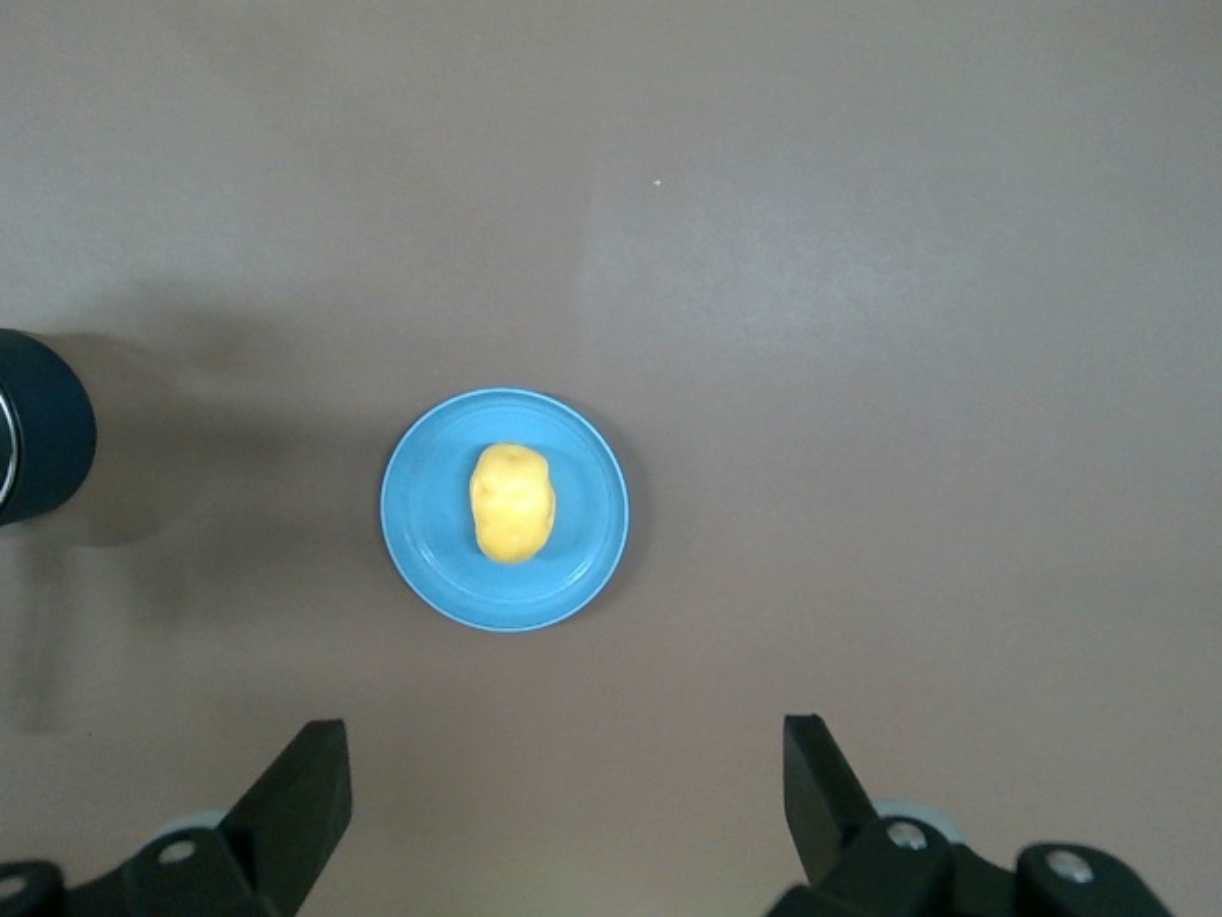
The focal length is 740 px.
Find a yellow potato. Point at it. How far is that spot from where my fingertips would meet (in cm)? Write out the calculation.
Where the fingertips would meet: pixel (566, 730), depth ≈ 16.4 cm
Yellow potato: pixel (510, 486), depth ≈ 55.1 cm
Forward = object depth − fingertip depth = 55.1 − 16.4 = 38.7 cm
Right of the fingertips ≈ -6.7 cm
Down from the fingertips ≈ -4.1 cm
Straight-line distance = √(forward² + right² + down²) = √(38.7² + (-6.7)² + (-4.1)²) = 39.5 cm
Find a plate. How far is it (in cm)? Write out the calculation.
Location: (485, 593)
Edges: (382, 510), (627, 510)
Size in the image = 627 − 382 = 245 px
Real size ≈ 19.6 cm
Depth = focal length × real size / size in the image = 740 × 19.6 / 245 = 59.2 cm
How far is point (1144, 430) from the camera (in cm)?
58.7
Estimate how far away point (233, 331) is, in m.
0.592
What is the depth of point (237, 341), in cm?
59.4
